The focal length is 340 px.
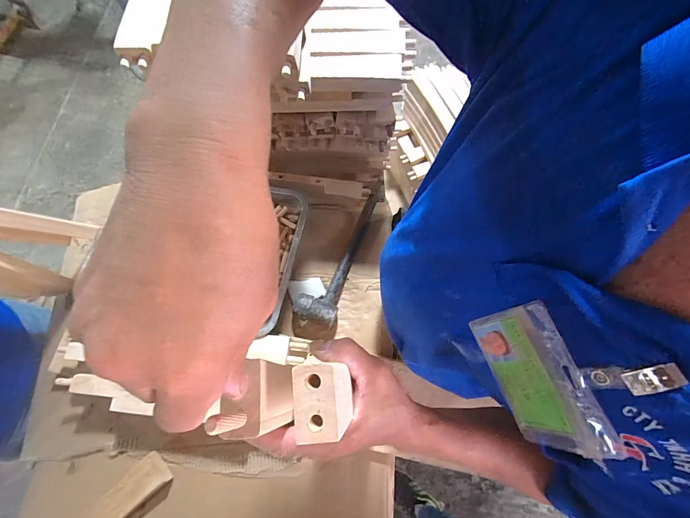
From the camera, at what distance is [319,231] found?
0.71 metres

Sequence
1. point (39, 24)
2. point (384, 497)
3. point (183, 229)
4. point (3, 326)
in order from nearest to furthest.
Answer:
point (183, 229), point (384, 497), point (3, 326), point (39, 24)

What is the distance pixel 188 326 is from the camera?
130mm

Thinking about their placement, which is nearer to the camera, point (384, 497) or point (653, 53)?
point (653, 53)

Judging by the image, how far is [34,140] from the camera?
1.78m

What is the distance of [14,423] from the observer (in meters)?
0.63

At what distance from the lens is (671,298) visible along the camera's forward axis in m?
0.17

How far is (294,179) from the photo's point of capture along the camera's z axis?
0.69 metres

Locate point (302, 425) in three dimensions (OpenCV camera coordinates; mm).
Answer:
(-27, 104, 210)

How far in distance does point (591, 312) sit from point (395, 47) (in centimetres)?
45.2

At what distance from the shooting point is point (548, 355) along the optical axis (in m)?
0.22

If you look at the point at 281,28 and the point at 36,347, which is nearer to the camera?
the point at 281,28

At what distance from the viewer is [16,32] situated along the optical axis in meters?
1.84

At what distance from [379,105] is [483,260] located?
0.38 m

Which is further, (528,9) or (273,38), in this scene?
(528,9)

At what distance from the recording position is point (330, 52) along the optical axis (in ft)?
1.64

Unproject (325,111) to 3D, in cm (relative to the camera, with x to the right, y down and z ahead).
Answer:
(-3.3, -24.6, 56.2)

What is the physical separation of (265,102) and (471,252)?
0.21 meters

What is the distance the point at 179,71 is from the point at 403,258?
33.9 centimetres

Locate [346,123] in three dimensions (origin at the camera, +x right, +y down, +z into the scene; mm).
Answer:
(3, -233, 578)

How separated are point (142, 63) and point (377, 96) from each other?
32.6 centimetres

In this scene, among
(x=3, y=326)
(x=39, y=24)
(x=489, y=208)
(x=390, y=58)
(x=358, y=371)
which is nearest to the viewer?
(x=489, y=208)

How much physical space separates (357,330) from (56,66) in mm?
2304
